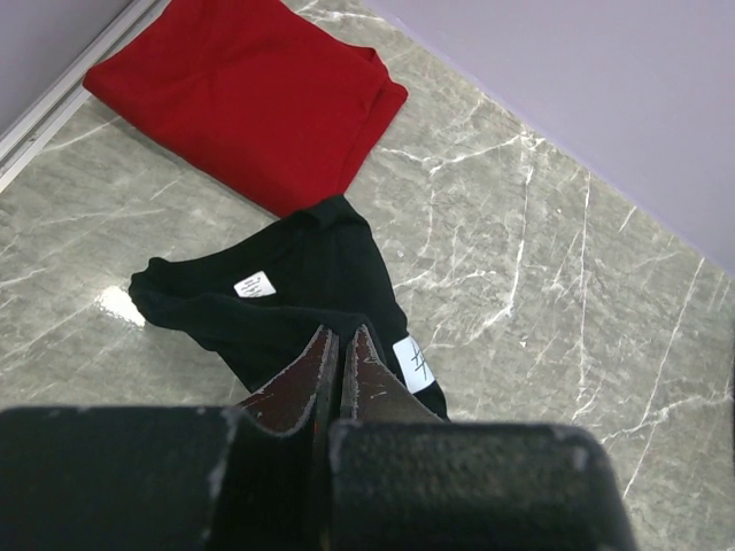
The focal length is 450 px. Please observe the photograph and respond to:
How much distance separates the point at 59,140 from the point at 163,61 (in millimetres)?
112

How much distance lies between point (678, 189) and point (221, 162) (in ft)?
1.945

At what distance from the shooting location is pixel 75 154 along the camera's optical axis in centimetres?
38.0

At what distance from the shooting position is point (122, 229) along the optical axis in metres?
0.379

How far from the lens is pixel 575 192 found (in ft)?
1.996

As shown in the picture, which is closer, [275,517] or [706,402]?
[275,517]

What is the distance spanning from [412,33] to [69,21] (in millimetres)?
372

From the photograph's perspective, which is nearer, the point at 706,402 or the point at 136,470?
the point at 136,470

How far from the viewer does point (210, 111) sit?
400 millimetres

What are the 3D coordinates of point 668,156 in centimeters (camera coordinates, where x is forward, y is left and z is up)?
(57.1, -38.9, 15.6)

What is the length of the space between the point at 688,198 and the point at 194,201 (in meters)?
0.634

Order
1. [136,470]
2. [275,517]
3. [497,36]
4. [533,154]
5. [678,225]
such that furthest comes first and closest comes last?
[678,225]
[533,154]
[497,36]
[275,517]
[136,470]

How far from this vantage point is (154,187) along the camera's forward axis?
0.398 metres

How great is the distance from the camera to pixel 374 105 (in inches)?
19.04

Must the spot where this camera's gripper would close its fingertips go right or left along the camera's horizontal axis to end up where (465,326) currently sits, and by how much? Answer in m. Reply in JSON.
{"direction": "right", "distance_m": 0.114}

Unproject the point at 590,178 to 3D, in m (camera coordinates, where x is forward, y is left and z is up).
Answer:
(0.628, -0.316, 0.141)

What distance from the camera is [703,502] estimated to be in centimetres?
55.6

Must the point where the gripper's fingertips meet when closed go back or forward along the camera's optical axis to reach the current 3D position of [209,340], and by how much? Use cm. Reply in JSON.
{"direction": "forward", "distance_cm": 19.9}

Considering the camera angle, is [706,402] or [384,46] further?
[706,402]

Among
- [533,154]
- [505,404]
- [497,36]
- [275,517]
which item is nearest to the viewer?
[275,517]

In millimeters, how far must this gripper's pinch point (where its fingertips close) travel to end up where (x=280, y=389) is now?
62

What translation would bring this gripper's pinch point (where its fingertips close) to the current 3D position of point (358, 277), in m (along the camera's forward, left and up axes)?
(0.267, 0.000, 0.019)

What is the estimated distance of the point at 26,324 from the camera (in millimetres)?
337

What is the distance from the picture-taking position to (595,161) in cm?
62.2

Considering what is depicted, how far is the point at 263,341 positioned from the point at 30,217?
0.221 meters

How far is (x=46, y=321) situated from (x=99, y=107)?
0.637 feet

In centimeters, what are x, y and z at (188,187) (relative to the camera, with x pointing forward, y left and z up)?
(40.9, 16.2, 8.3)
